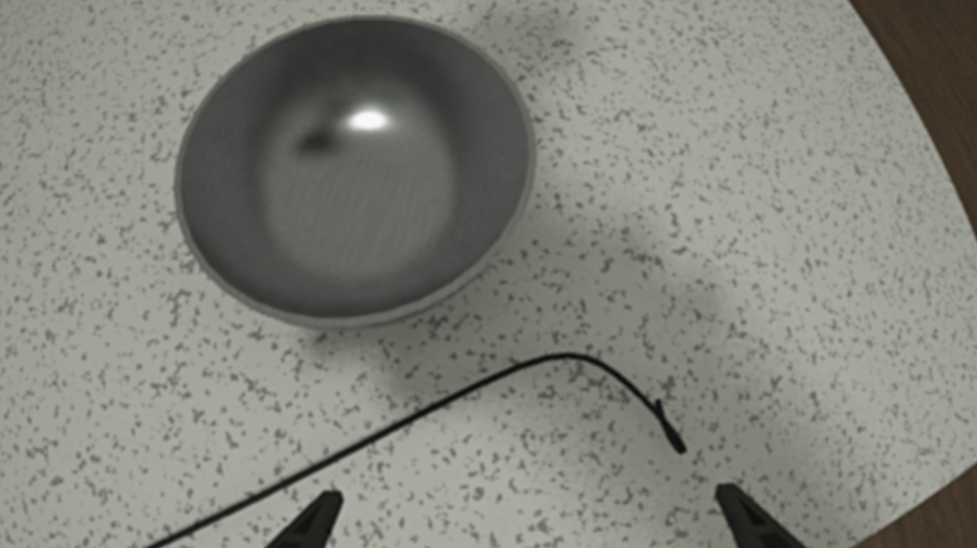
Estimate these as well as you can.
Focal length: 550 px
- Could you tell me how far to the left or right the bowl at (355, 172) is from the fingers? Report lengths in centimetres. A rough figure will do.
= left 8
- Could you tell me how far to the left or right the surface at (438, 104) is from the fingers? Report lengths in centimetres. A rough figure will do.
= left 4
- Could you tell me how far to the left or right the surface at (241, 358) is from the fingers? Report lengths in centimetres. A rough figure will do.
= left 13
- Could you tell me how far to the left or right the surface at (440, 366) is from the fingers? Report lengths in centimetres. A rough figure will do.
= left 4
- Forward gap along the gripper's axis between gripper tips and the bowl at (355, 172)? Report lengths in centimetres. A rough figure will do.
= 14
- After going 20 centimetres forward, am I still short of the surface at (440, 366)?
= no
